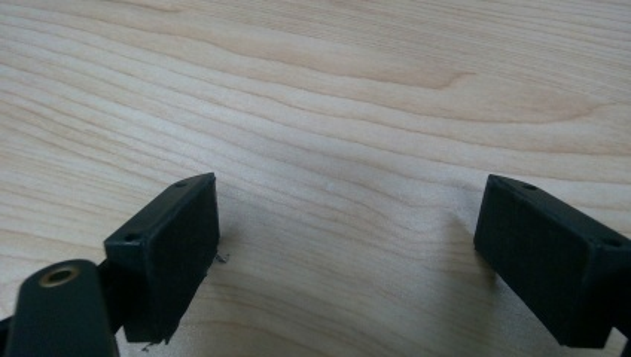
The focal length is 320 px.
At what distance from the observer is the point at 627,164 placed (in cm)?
11.4

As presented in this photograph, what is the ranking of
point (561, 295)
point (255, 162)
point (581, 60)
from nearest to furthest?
point (561, 295), point (255, 162), point (581, 60)

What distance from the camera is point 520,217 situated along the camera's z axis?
0.241ft

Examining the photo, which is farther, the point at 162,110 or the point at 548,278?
the point at 162,110

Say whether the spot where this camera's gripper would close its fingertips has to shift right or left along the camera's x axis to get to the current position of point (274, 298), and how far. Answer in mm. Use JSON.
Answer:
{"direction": "left", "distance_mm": 21}

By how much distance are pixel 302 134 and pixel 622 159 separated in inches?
4.52

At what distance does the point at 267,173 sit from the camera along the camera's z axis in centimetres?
11.3

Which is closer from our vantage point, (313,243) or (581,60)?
(313,243)

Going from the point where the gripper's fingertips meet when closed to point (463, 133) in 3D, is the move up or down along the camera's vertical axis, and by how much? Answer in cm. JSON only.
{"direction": "up", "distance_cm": 2.3}

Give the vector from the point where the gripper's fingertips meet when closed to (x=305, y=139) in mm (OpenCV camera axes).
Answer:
(-12, -21, 8)

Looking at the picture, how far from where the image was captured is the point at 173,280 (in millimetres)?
67

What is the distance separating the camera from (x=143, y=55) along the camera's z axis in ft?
0.46

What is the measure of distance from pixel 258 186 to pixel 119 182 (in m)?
0.05

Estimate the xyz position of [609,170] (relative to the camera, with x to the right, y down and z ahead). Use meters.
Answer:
(0.103, -0.003, 0.113)

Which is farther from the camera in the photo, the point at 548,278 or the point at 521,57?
the point at 521,57

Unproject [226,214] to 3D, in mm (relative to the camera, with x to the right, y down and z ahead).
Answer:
(-29, 12, 107)

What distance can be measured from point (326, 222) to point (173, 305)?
5.2cm

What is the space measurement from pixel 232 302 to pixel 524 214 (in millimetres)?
79

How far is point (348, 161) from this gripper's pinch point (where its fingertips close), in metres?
0.01

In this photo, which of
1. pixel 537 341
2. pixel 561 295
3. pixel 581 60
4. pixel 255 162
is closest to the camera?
pixel 561 295

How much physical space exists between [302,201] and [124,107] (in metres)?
0.08

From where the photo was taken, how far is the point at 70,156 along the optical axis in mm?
117

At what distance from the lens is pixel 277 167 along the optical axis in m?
0.11

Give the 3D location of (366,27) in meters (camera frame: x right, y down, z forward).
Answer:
(0.024, -0.069, 0.148)

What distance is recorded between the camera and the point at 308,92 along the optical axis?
130 mm

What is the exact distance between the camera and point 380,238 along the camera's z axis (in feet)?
0.34

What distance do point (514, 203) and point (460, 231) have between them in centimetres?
3.0
